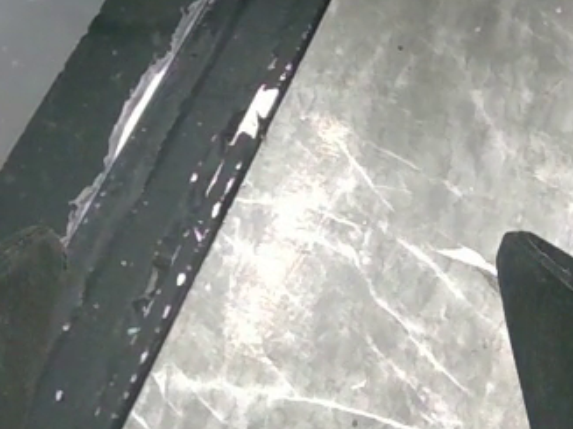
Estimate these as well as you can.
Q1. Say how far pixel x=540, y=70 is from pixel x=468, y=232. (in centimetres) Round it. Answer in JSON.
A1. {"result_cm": 10}

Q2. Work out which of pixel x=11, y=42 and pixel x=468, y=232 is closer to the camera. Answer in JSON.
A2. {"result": "pixel x=468, y=232"}

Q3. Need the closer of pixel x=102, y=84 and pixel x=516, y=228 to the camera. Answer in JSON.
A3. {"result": "pixel x=516, y=228"}

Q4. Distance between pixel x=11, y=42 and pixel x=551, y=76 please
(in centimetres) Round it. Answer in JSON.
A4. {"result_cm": 29}

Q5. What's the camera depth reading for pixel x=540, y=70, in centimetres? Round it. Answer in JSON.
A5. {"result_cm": 38}

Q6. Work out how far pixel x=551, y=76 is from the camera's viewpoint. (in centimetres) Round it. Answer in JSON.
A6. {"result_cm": 38}

